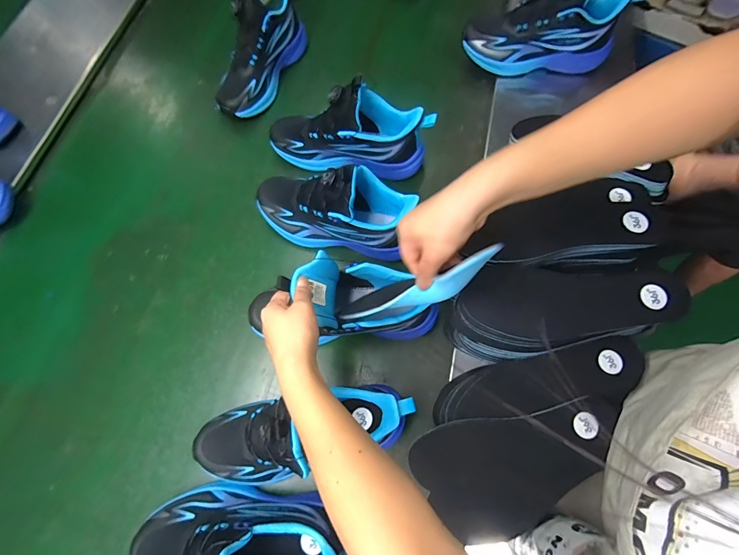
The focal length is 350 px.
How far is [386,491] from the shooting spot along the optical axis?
0.24m

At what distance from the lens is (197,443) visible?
1.415 feet

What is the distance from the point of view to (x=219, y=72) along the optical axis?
96.5 cm

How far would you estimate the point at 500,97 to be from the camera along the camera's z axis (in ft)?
2.22

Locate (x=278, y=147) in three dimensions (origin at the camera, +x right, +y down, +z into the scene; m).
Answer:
(-0.154, -0.219, 0.598)

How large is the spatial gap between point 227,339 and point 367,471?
0.36m

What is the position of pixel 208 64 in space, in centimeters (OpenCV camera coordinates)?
(-43.4, -57.3, 95.3)

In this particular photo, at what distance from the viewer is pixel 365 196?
0.54 metres

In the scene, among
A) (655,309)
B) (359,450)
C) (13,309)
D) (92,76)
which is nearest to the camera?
(359,450)

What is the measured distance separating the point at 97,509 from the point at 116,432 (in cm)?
9.0

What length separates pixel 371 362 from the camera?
0.51 m

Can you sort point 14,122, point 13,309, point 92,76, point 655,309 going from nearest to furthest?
point 655,309, point 13,309, point 14,122, point 92,76

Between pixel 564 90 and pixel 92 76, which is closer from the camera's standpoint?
pixel 564 90

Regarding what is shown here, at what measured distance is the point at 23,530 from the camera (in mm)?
449

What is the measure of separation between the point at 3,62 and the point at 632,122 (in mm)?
1229

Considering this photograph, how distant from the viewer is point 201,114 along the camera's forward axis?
0.68 m

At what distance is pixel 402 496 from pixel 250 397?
12.40 inches

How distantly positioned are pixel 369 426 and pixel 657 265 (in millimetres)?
925

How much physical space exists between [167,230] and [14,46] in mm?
703

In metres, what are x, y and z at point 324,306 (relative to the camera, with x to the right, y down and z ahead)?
(-0.052, 0.034, 0.412)

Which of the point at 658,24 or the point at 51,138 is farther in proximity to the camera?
the point at 658,24

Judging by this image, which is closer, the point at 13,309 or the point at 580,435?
the point at 580,435

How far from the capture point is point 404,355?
0.50 m
